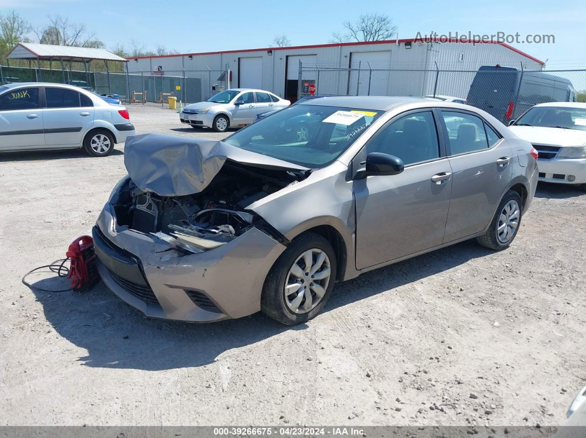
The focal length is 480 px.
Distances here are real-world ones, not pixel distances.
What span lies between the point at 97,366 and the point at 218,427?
101 cm

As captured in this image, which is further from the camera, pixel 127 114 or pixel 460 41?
pixel 460 41

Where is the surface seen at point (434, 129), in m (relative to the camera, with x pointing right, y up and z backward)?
(1.37, 0.87, -4.62)

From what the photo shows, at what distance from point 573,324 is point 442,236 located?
1.32 m

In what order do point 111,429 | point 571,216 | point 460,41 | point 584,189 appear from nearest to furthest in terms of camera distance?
point 111,429 → point 571,216 → point 584,189 → point 460,41

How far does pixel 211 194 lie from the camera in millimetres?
3918

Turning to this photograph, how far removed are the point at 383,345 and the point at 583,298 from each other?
2276 mm

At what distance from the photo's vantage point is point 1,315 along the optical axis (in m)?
3.69

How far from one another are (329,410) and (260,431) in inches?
17.3

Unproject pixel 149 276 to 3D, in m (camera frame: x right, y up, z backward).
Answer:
(-0.99, -0.40, -3.30)

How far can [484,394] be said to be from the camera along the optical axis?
9.92 feet

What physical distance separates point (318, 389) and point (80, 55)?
104ft

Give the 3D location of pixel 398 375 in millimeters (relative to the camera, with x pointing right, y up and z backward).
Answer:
(704, -1044, -3176)

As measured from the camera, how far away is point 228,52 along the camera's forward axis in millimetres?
36719

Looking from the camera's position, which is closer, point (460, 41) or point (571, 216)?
point (571, 216)

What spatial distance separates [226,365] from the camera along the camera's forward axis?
3193mm

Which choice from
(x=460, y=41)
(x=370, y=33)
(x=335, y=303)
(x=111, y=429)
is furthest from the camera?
(x=370, y=33)

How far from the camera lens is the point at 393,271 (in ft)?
16.1

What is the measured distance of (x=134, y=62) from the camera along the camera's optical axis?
49531 mm

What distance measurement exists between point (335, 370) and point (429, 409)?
64 cm

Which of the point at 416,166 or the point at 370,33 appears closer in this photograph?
the point at 416,166

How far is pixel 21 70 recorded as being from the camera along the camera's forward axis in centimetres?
3275

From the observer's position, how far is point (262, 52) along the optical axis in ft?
112
